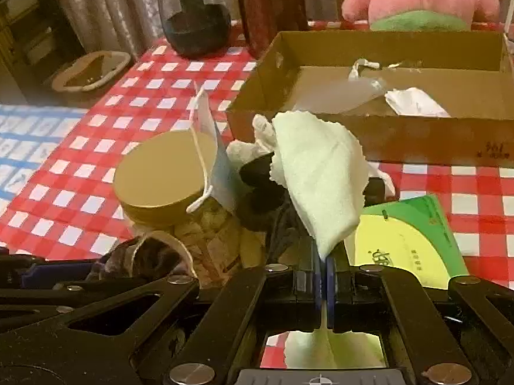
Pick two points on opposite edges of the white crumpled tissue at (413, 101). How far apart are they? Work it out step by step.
Real size ≈ 6.6 cm
Opposite edges: (385, 100), (437, 103)
Size in pixels = sqrt((437 - 385)^2 + (103 - 100)^2) = 52 px
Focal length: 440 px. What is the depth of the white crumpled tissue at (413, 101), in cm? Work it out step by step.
Distance = focal length * real size / size in pixels = 440 * 6.6 / 52 = 55.8 cm
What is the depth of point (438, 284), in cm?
26.9
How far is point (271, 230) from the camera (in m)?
0.310
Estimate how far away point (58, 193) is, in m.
0.513
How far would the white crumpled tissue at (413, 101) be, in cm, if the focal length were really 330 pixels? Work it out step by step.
Distance = focal length * real size / size in pixels = 330 * 6.6 / 52 = 41.9 cm
